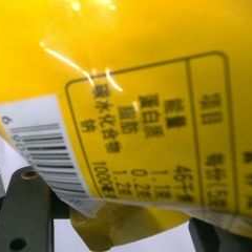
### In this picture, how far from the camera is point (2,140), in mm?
281 millimeters.

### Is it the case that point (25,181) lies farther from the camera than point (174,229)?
nope

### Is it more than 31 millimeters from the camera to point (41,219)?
yep

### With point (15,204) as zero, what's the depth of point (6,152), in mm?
192 millimeters farther.

